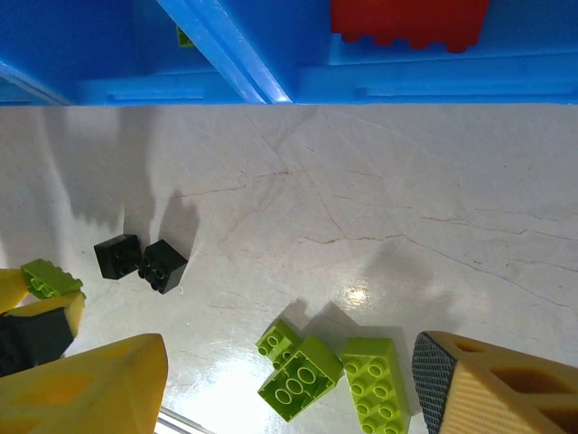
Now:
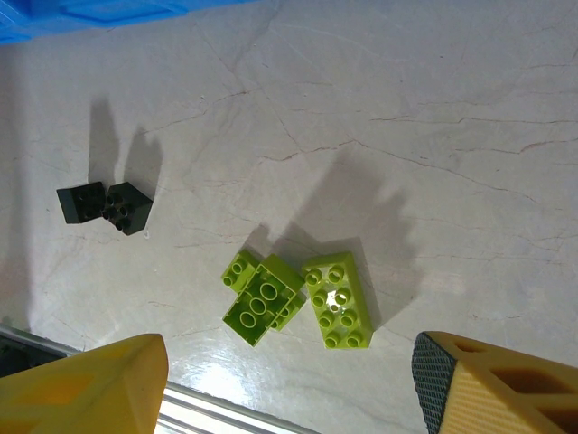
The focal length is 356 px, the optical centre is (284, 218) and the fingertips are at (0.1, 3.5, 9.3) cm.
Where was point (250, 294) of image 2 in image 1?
[287, 374]
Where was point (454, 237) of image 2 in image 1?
[506, 343]
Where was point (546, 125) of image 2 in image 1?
out of view
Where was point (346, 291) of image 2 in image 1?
[386, 384]
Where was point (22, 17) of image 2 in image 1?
[66, 101]
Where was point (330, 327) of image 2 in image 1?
[367, 414]
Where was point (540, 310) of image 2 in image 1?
out of view
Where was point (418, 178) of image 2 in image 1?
[470, 281]
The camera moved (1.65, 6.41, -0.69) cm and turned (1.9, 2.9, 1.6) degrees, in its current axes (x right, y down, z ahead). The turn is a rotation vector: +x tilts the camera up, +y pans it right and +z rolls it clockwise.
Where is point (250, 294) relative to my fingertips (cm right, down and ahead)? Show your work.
Same point in image 1: (287, 374)
Lens distortion: small
Without the rotation = (287, 374) rotated by (-1.9, -2.9, -1.6) degrees = (273, 388)
Parallax in y = 388 - 294 = 94 px
Pixels from centre = 388 - 218 = 170 px
Depth = (focal length · move down - pixels from centre · move ahead) / parallax = (356 · 6.41 - 170 · (-0.69)) / 94 = (2281.96 - (-117.3)) / 94 = 2399.26 / 94 = 25.5 cm
Right of the camera = (x - centre x) · depth / focal length = (250 - 284) · 25.5 / 356 = -2.4 cm
Down from the camera = (y - centre y) · depth / focal length = (294 - 218) · 25.5 / 356 = 5.4 cm
From the fingertips = (right, down, depth) - fingertips = (-2.4, 5.4, 25.5) - (0.1, 3.5, 9.3) = (-2.5, 1.9, 16.2) cm
Would the fingertips close on that exact spot? no
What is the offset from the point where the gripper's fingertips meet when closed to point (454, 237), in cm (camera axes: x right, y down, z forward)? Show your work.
Same point in image 1: (506, 343)
Lens distortion: small
Without the rotation = (506, 343) rotated by (-1.9, -2.9, -1.6) degrees = (488, 347)
Parallax in y = 347 - 237 = 110 px
Pixels from centre = 347 - 218 = 129 px
Depth = (focal length · move down - pixels from centre · move ahead) / parallax = (356 · 6.41 - 129 · (-0.69)) / 110 = (2281.96 - (-89.01)) / 110 = 2370.97 / 110 = 21.6 cm
Right of the camera = (x - centre x) · depth / focal length = (454 - 284) · 21.6 / 356 = 10.3 cm
Down from the camera = (y - centre y) · depth / focal length = (237 - 218) · 21.6 / 356 = 1.2 cm
From the fingertips = (right, down, depth) - fingertips = (10.3, 1.2, 21.6) - (0.1, 3.5, 9.3) = (10.2, -2.3, 12.3) cm
Would the fingertips close on that exact spot? no
